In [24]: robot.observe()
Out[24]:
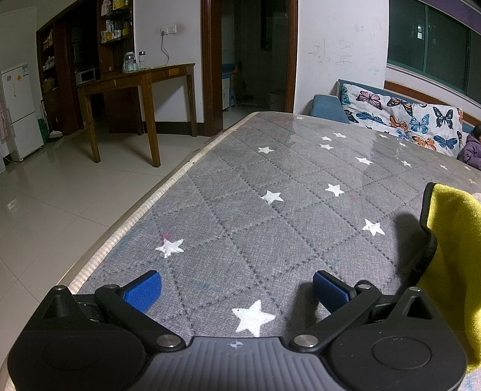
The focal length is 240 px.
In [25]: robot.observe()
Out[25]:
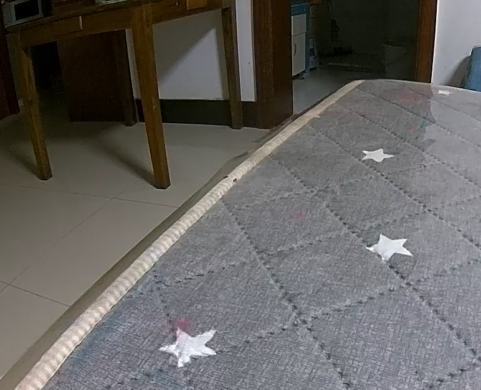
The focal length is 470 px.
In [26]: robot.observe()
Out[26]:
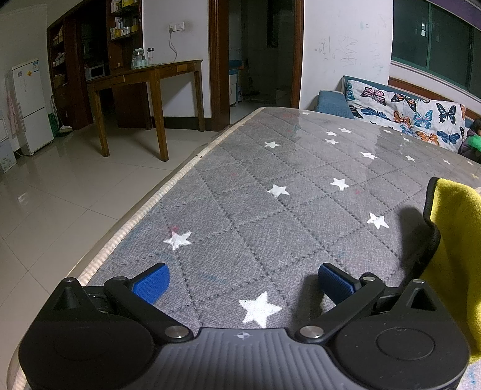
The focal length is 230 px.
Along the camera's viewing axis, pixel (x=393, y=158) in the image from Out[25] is 0.34 m out.
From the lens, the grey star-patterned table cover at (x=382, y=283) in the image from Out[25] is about 0.21 m away.
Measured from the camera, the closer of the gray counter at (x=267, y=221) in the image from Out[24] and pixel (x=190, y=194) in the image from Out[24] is the gray counter at (x=267, y=221) in the image from Out[24].
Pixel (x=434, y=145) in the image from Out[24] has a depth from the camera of 1.39 m.
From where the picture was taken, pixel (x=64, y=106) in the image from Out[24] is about 2.69 m away.
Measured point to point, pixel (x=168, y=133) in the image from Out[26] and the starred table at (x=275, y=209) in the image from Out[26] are 2.36 m apart.
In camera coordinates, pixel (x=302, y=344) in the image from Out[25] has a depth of 0.18 m.
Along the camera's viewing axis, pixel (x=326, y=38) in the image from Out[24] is 1.57 m out.
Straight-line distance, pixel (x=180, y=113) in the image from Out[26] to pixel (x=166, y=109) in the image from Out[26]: 0.19 m.
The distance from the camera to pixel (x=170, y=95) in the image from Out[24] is 2.24 m.
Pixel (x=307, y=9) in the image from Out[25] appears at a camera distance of 3.14 m.
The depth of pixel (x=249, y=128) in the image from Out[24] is 0.45 m.
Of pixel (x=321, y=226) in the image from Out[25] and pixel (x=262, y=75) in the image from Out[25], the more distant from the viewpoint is pixel (x=262, y=75) in the image from Out[25].
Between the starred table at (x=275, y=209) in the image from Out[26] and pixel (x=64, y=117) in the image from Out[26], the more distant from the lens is pixel (x=64, y=117) in the image from Out[26].
